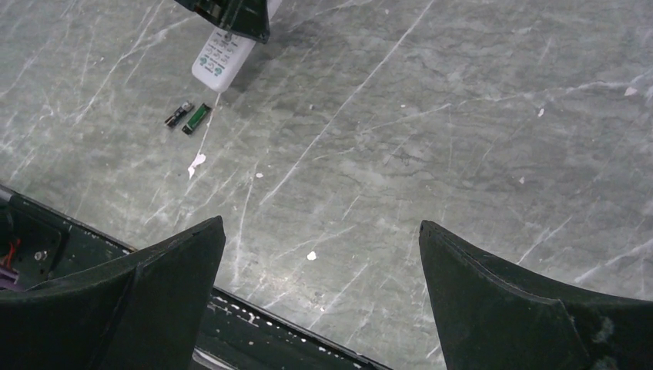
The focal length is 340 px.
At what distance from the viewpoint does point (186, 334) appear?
0.113 metres

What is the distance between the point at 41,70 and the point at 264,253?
0.426 metres

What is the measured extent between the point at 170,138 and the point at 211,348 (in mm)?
248

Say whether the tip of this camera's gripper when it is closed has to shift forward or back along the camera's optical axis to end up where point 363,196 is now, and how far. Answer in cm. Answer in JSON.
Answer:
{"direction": "forward", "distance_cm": 19.5}

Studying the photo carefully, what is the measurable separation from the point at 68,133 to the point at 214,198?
0.243m

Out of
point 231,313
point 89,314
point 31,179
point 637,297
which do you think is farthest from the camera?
point 31,179

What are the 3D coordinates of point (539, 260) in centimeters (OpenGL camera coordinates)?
(18.8, -7.0, -30.1)

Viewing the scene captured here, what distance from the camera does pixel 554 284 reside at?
7.6 cm

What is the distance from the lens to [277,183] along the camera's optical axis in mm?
368

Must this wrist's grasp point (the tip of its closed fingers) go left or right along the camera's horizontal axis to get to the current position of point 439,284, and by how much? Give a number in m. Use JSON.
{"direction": "right", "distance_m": 0.044}

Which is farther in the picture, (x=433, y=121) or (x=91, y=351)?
(x=433, y=121)

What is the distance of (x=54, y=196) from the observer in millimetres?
440

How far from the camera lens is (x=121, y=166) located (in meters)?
0.419

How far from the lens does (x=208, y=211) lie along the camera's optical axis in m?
0.384

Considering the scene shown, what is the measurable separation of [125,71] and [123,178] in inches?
5.58

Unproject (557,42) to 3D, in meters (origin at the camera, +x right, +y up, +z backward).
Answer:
(0.216, 0.136, -0.317)

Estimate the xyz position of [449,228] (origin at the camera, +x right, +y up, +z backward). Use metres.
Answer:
(0.113, -0.044, -0.322)

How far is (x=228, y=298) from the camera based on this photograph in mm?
367

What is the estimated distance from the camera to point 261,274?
0.361 metres

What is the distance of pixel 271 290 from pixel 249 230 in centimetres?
6.9

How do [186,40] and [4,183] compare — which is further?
[4,183]

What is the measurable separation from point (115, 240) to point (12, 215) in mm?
158

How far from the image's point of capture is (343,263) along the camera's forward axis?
342 mm

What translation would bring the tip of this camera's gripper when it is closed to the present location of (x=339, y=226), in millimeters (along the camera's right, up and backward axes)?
(13, -26, -198)

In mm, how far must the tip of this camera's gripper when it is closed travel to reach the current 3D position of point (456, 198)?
215

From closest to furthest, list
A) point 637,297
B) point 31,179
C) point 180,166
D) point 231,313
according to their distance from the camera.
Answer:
point 637,297 → point 231,313 → point 180,166 → point 31,179

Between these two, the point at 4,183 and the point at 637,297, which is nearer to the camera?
the point at 637,297
